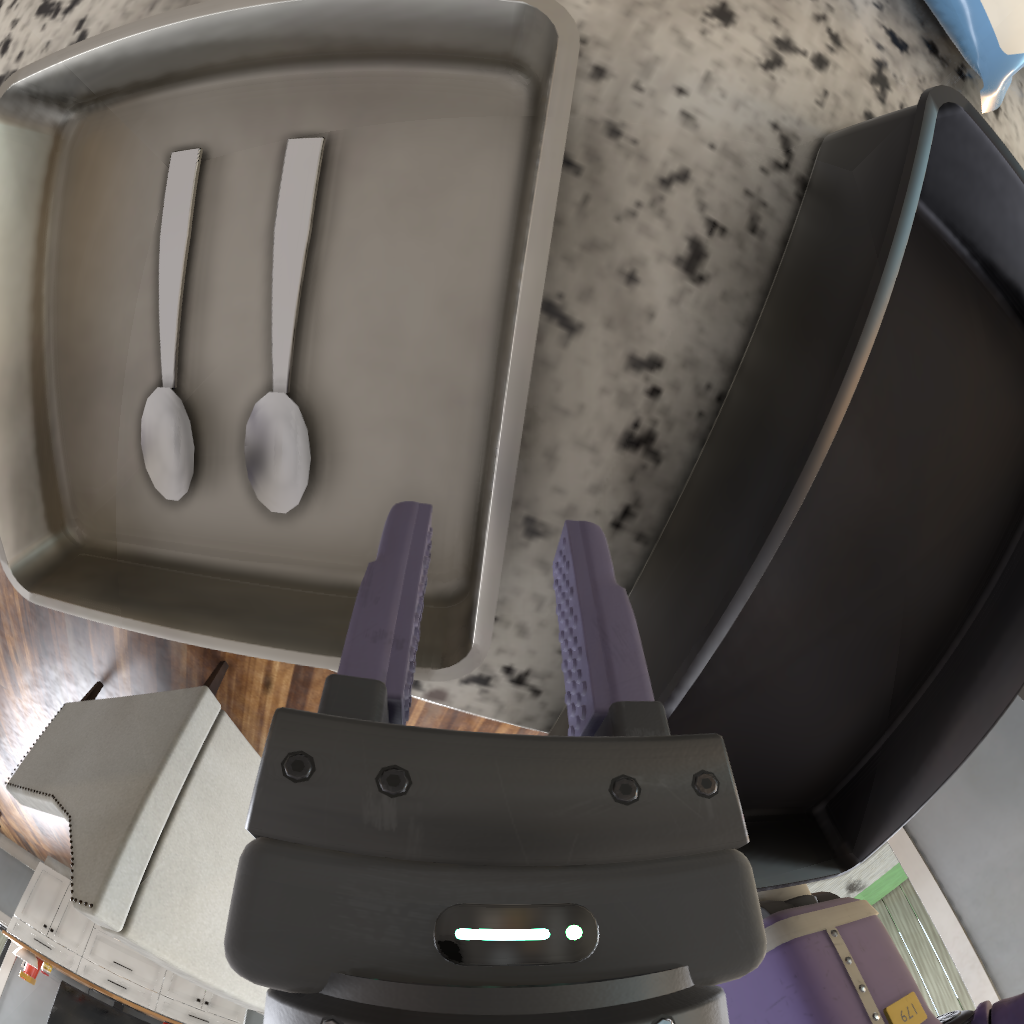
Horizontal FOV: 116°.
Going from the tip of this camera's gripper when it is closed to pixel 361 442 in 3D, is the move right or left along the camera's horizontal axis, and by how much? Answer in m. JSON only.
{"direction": "left", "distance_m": 0.051}

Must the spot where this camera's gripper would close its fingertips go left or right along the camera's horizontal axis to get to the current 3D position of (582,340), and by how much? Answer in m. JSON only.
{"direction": "right", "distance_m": 0.030}

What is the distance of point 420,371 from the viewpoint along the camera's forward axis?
171 millimetres

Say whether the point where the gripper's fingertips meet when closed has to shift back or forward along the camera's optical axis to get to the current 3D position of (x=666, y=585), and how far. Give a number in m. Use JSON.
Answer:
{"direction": "forward", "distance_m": 0.052}

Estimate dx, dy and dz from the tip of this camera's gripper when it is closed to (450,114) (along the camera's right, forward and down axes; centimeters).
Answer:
(-1.7, 0.4, -14.3)

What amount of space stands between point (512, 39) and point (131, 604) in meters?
0.24

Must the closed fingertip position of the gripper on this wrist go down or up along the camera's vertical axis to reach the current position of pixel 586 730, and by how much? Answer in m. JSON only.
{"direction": "down", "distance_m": 0.035}

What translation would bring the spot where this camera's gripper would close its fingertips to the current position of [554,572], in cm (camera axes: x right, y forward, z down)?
(1.6, 0.2, 1.0)

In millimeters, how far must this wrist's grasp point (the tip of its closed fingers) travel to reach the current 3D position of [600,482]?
77

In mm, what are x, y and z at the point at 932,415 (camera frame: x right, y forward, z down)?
(210, 187, -48)

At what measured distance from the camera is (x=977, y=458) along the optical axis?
0.20m

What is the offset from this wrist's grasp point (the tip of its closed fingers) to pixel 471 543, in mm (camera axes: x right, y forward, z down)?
(-12, 67, 6)

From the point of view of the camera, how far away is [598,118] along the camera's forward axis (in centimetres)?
13.9

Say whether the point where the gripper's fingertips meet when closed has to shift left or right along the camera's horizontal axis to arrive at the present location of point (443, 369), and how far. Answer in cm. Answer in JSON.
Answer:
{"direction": "left", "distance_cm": 2.0}

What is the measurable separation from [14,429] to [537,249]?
22.0 centimetres

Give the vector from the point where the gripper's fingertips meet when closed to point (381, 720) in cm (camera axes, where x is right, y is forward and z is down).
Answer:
(-1.7, -5.6, 2.7)

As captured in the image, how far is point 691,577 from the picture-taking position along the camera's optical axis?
0.549ft

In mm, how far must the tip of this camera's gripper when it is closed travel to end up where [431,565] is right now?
79

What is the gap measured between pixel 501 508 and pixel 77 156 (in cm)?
23.8

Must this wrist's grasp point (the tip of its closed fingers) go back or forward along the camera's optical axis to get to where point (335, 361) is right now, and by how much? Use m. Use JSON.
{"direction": "forward", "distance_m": 0.037}
